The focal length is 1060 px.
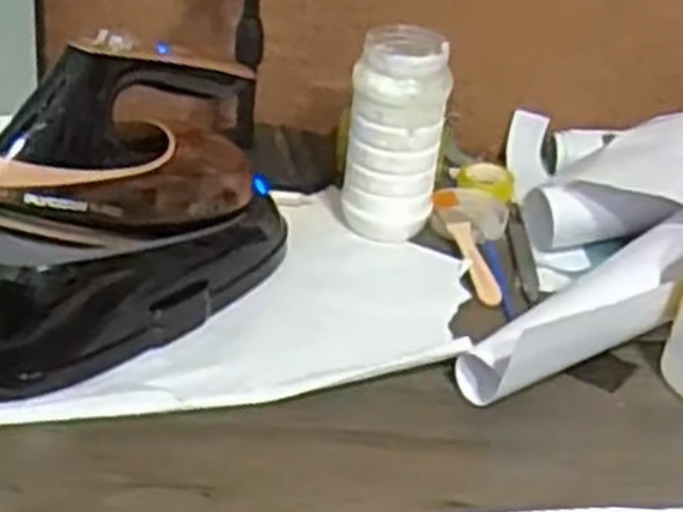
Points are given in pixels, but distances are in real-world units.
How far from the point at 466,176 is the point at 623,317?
27.1 cm

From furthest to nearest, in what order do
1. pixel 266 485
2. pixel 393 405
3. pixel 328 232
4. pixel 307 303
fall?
pixel 328 232
pixel 307 303
pixel 393 405
pixel 266 485

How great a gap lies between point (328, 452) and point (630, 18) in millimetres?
568

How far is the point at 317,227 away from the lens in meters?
0.919

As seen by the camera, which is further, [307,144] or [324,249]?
[307,144]

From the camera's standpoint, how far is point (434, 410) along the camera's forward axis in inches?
29.47

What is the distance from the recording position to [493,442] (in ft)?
2.391

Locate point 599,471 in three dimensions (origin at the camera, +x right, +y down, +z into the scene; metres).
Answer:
(0.175, 0.146, 0.717)

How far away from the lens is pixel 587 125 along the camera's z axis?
106.4cm

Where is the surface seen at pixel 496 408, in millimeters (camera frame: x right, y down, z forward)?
(110, 109, 753)

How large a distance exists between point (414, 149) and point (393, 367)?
19.4 cm

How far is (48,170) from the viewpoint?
0.702 metres

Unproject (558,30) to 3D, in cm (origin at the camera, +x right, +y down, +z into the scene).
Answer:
(21.2, -22.1, 103.4)

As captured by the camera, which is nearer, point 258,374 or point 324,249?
point 258,374

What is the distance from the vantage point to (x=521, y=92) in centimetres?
105.5

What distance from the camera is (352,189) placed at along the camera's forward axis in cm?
89.8

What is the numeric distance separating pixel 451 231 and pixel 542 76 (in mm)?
231

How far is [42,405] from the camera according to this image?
2.344 feet

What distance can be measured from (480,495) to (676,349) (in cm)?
19.6

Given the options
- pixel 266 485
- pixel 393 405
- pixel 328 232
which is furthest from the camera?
pixel 328 232

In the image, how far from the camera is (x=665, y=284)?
0.778 meters

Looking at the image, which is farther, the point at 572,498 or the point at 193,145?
the point at 193,145

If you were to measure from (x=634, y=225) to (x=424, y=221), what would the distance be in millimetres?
177
